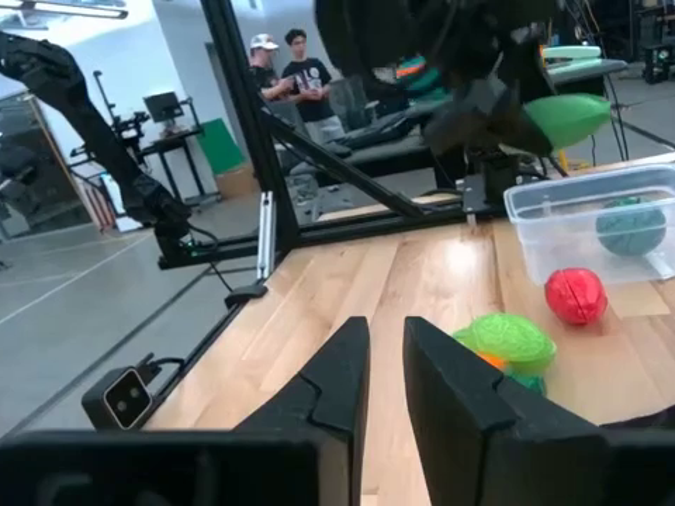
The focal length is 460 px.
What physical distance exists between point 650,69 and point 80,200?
6097 millimetres

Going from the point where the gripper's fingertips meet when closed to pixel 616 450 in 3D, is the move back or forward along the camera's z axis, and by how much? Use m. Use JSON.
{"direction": "back", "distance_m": 0.072}

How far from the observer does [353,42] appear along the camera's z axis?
0.304m

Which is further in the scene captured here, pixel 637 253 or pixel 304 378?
pixel 637 253

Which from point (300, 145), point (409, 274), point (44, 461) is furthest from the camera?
point (300, 145)

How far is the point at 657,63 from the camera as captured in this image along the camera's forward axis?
14.777 ft

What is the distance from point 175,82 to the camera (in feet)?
14.337

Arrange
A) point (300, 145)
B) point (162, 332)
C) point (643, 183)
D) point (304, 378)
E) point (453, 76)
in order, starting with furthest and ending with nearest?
point (162, 332)
point (300, 145)
point (643, 183)
point (453, 76)
point (304, 378)

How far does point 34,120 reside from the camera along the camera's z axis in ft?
14.917

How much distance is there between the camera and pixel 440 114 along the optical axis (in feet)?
1.083

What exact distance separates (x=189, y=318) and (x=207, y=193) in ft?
7.446

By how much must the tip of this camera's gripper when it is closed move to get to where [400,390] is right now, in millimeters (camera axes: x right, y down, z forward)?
(39, 95, 270)

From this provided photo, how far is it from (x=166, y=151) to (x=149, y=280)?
1.549 meters

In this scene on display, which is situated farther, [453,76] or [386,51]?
[453,76]

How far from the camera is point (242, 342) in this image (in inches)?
20.92

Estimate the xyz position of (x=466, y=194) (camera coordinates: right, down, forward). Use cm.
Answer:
(20.6, -9.3, 72.8)

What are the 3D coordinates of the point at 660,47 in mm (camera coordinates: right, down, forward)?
(3208, -2046, 4442)

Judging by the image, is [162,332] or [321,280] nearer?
[321,280]

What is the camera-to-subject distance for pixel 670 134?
324.6 centimetres

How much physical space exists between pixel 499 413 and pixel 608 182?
0.515 m

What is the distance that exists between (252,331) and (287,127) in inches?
13.30

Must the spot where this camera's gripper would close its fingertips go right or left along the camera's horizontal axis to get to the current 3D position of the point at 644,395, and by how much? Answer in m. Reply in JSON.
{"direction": "right", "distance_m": 0.198}

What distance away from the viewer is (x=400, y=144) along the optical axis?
1127 millimetres

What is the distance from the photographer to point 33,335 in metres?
3.060

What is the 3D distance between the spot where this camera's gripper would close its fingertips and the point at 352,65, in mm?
253

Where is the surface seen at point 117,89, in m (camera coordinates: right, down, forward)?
(-2.046, -1.523, 4.286)

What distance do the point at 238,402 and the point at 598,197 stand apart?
432 mm
